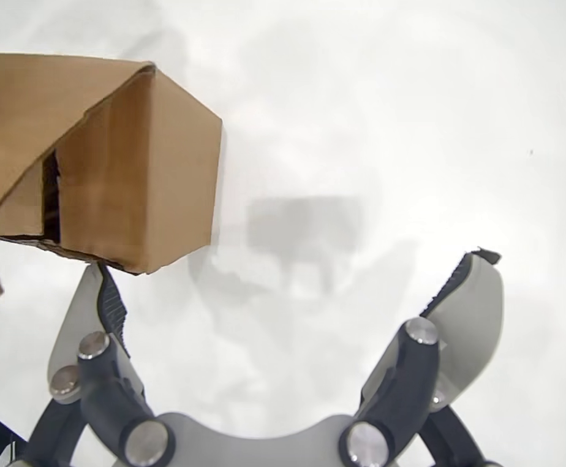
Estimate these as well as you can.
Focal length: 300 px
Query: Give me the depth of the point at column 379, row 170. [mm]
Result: 173 millimeters
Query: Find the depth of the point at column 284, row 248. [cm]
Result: 19 centimeters
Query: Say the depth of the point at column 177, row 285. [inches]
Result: 8 inches
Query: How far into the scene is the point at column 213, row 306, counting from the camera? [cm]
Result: 20 centimeters
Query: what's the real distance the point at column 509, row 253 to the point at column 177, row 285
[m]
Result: 0.21 meters
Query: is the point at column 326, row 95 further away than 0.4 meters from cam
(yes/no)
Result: No
